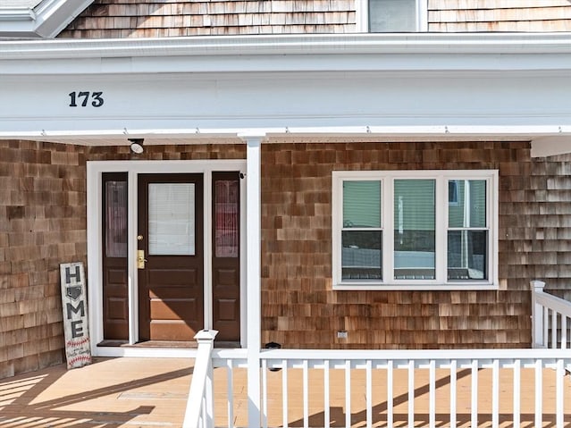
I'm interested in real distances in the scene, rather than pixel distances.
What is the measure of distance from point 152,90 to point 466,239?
12.5 ft

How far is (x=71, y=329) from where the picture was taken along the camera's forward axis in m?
6.22

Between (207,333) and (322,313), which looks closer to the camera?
(207,333)

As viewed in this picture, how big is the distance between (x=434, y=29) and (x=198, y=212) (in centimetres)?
316

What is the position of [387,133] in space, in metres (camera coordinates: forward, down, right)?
(4.54, -0.62, 0.78)

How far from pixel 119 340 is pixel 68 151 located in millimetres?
2185

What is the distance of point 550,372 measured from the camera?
5928 millimetres

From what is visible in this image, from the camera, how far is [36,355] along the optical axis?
20.0 feet

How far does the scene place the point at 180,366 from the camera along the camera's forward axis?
6.17m

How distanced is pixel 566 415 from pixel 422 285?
1.99 metres

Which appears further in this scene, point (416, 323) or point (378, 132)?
point (416, 323)

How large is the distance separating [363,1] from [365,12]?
105 mm

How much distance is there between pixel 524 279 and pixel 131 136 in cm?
440

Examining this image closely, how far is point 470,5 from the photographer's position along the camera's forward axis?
524 cm

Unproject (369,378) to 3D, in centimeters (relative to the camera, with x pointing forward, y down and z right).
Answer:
(423, 117, 60)

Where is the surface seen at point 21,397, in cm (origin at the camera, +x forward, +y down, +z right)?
(531, 164, -236)

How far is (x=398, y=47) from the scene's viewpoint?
432 centimetres

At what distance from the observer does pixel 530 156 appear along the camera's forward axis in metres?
6.42

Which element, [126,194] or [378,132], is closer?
[378,132]

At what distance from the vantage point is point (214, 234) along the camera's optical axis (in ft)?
21.9

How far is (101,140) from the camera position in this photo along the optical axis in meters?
5.94
